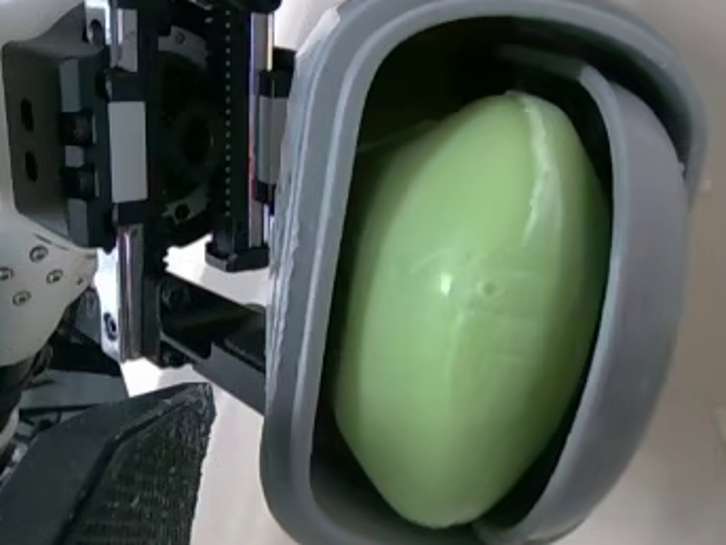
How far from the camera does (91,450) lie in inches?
2.84

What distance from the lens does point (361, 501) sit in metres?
0.090

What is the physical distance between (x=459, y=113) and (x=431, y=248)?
1.6 centimetres

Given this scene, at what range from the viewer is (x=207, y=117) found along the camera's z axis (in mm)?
180

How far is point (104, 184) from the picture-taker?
0.532ft

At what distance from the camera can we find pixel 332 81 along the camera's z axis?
83 millimetres

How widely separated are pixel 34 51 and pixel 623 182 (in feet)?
0.430

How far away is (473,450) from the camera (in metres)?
0.078

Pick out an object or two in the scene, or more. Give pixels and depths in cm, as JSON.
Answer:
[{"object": "green soap", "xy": [471, 309], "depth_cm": 7.5}]

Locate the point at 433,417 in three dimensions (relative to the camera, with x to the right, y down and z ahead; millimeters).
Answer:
(7, 14, 78)

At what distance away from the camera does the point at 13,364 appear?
0.293m

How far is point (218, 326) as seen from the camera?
0.556 ft

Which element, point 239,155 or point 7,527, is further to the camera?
point 239,155

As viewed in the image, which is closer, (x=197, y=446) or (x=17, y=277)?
(x=197, y=446)

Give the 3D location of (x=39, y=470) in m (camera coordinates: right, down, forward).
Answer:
(-0.028, 0.017, 0.071)

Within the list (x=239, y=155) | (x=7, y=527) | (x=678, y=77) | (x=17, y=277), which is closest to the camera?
(x=7, y=527)

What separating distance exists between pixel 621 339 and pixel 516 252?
0.042 ft
